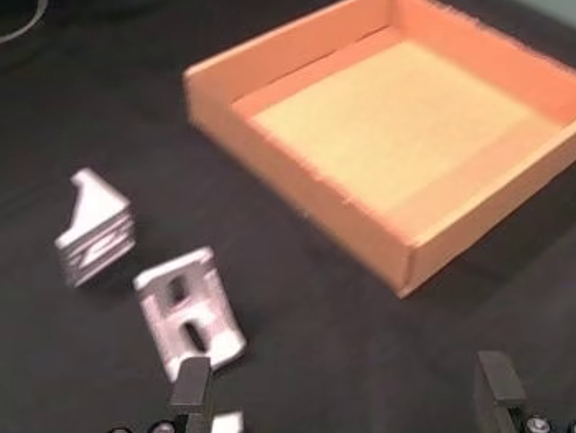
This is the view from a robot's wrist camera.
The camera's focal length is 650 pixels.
What depth would a depth sensor at the camera report for the spot at (x=522, y=331)?
(1) 13.3 inches
(2) 29.1 inches
(3) 63.8 inches
(4) 139.8 inches
(1) 13.3 inches
The spot at (x=58, y=53) — depth?
(1) 12.6 inches
(2) 19.7 inches
(2) 19.7 inches
From where this photo was taken, how far away is the spot at (x=158, y=292)?
(1) 7.5 inches
(2) 20.6 inches
(3) 34.0 inches
(4) 12.4 inches
(4) 12.4 inches
